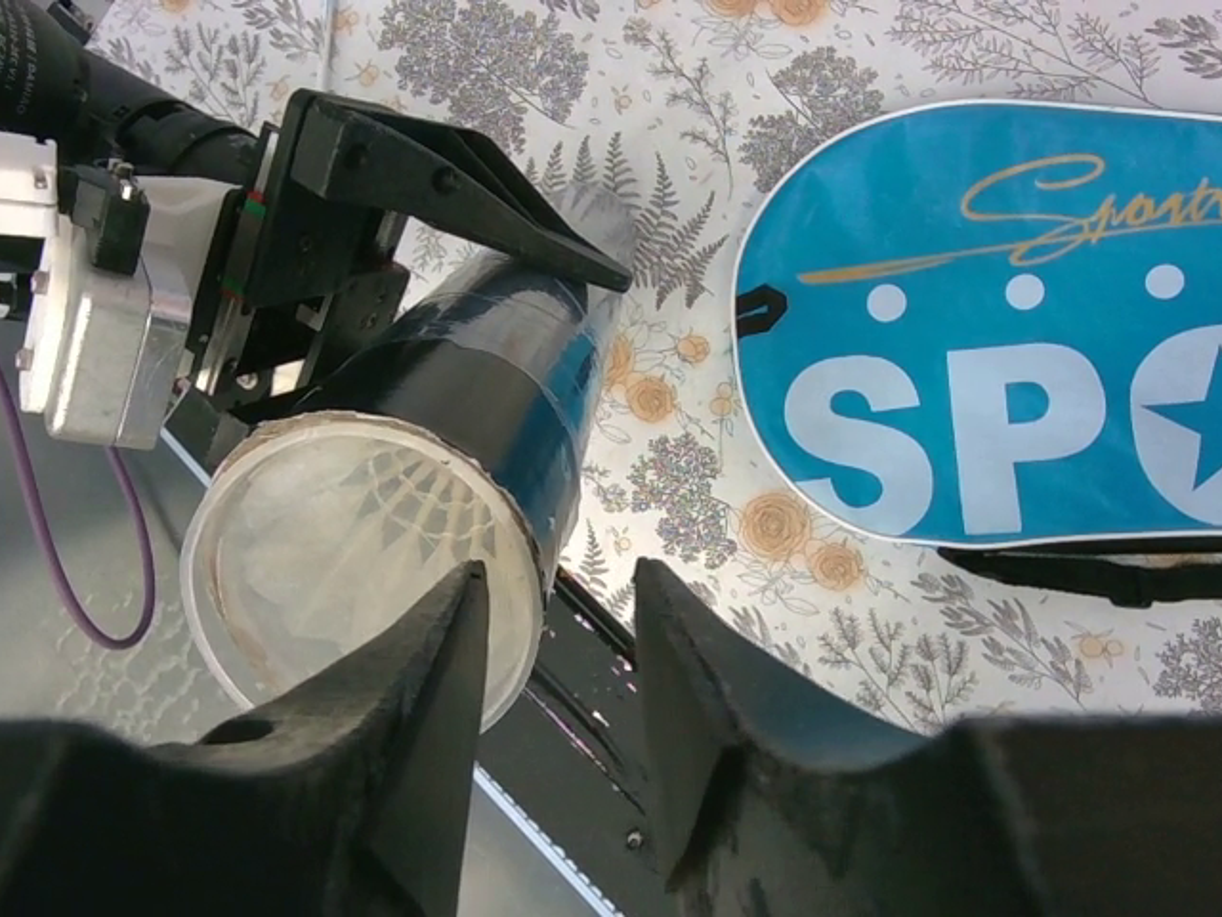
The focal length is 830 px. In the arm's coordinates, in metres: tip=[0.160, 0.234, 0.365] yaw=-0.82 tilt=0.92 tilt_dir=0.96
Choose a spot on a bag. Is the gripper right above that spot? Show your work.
Bag: at (1053, 281)
Where the gripper would land: (559, 569)
Offset right in the picture ≈ 0.176 m
Offset up in the picture ≈ 0.120 m
Picture right, in the arm's axes = (cos(yaw), sin(yaw)) = (cos(-0.82), sin(-0.82)) = (0.682, -0.731)
Picture up, in the arm's axes = (-sin(yaw), cos(yaw)) = (0.731, 0.682)
Move = offset right × picture right + offset up × picture up = 0.176 × (0.682, -0.731) + 0.120 × (0.731, 0.682) = (0.208, -0.047) m
Target = tip + move = (0.160, 0.234) + (0.208, -0.047) = (0.368, 0.187) m
Distance to move = √(0.208² + (-0.047)²) = 0.213 m
Lined up (within 0.02 m)? 0.213 ≥ 0.02, so no
